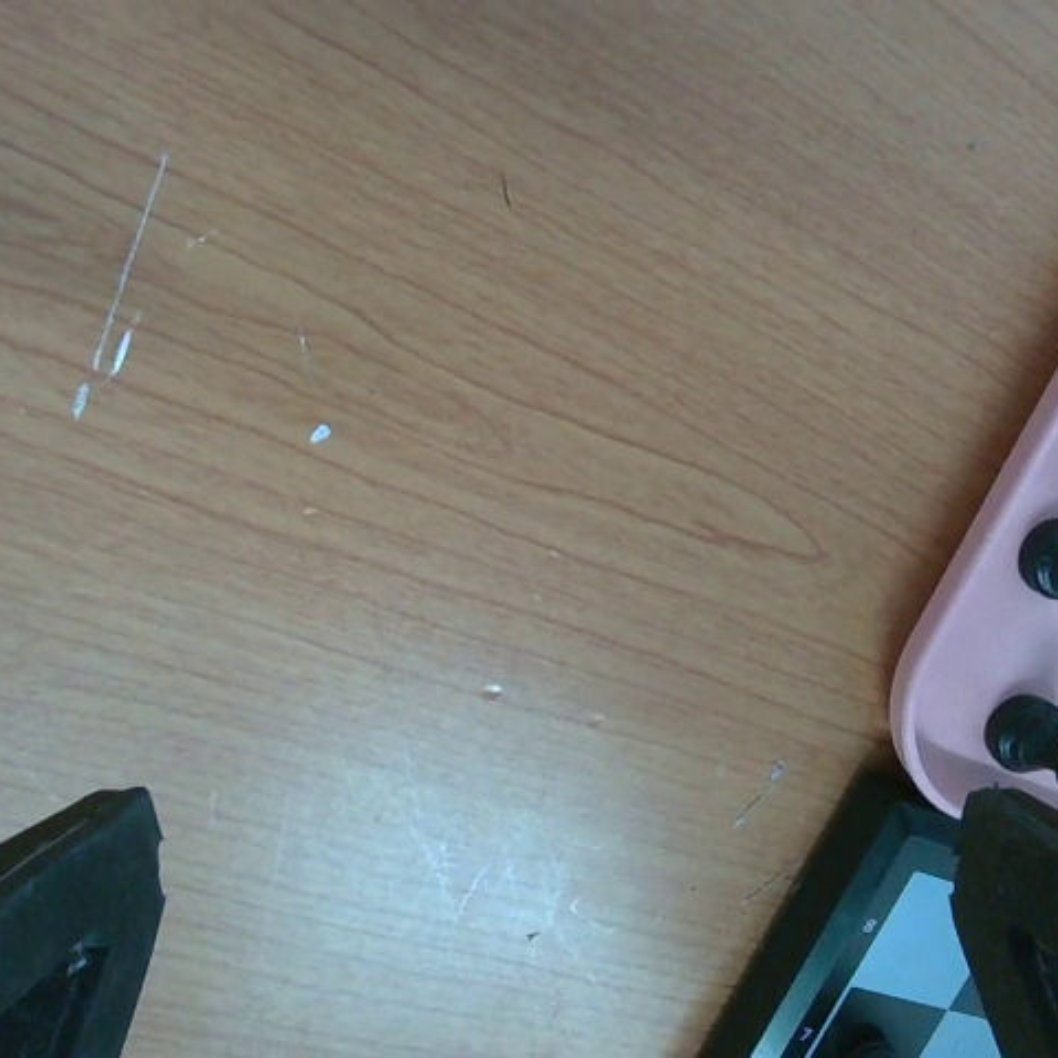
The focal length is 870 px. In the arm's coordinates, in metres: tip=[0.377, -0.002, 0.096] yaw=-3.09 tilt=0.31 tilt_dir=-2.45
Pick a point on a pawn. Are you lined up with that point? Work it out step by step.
Pawn: at (1028, 739)
Going straight down, the gripper lands at: (455, 610)
Offset right in the image ~ 0.130 m
Offset up in the image ~ -0.039 m
Image right, in the arm's axes = (cos(yaw), sin(yaw)) = (cos(-3.09), sin(-3.09)) = (-0.999, -0.052)
Image up, in the arm's axes = (-sin(yaw), cos(yaw)) = (0.052, -0.999)
Move = offset right * image right + offset up * image up = 0.130 * (-0.999, -0.052) + (-0.039) * (0.052, -0.999) = (-0.132, 0.032) m
Goal = tip + move = (0.377, -0.002) + (-0.132, 0.032) = (0.245, 0.030) m
Length of the move = sqrt((-0.132)**2 + 0.032**2) = 0.136 m
Lined up (within 0.02 m)? 0.136 >= 0.02, so no
